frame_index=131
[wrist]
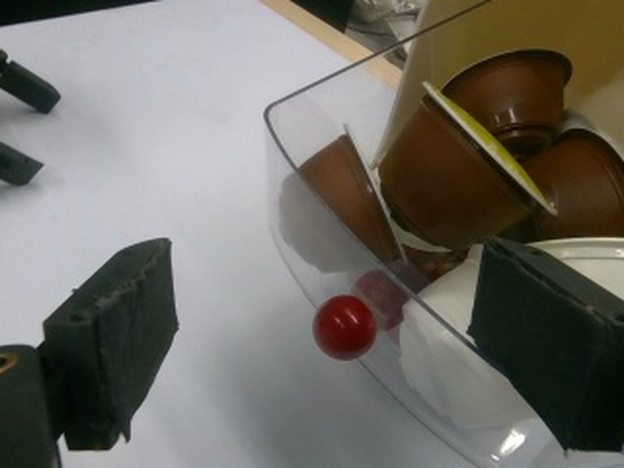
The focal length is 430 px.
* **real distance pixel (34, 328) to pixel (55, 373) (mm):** 198
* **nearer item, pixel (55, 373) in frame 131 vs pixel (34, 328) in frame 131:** pixel (55, 373) in frame 131
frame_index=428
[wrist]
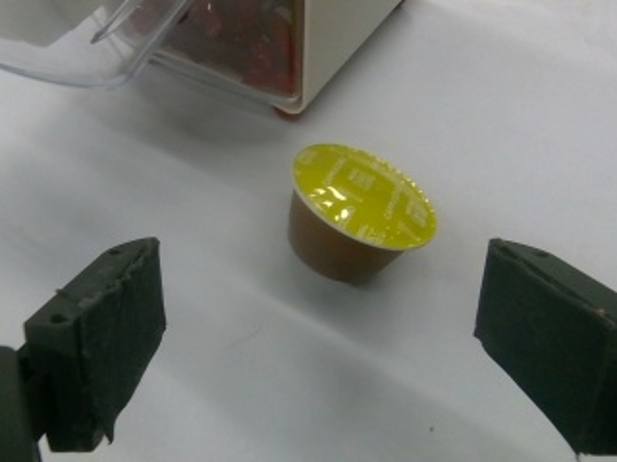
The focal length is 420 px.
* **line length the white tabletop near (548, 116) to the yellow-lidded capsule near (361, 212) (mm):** 146
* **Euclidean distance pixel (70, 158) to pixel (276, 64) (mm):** 110
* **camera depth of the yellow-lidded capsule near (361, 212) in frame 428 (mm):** 136
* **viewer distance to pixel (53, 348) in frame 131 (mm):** 60
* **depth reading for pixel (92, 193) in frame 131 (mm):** 289
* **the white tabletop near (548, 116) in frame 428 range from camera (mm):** 222
